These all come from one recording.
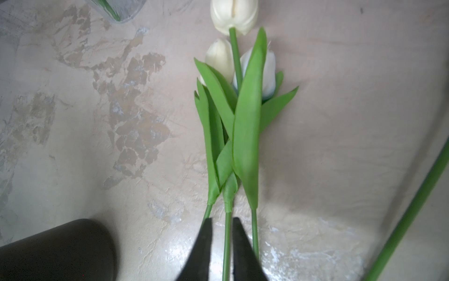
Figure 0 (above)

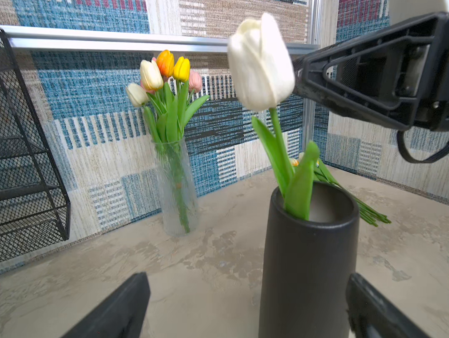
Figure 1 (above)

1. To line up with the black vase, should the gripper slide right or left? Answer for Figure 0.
left
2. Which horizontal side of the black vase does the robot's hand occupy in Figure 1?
left
